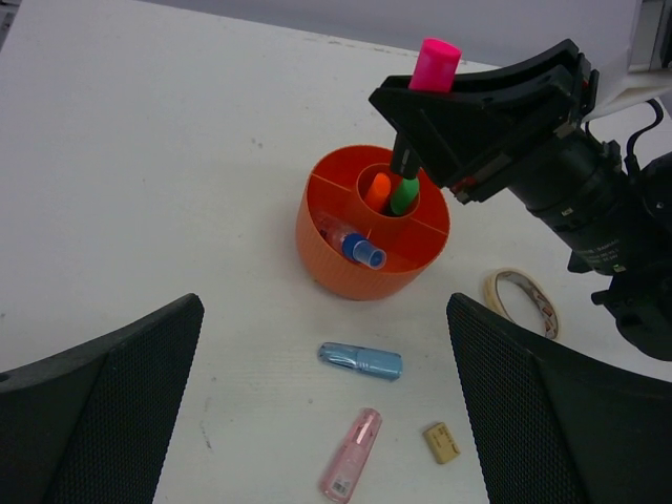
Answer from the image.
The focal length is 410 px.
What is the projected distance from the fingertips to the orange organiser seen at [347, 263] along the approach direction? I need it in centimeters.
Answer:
15.5 cm.
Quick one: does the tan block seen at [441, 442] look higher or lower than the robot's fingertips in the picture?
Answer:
Lower.
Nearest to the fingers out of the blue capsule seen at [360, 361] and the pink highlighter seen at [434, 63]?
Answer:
The pink highlighter.
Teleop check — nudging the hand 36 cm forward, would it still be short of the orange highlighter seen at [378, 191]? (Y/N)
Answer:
N.
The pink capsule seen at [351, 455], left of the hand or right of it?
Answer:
Right.
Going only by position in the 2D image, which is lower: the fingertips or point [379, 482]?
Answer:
Point [379, 482].
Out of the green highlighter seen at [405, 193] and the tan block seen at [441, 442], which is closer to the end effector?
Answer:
The green highlighter.
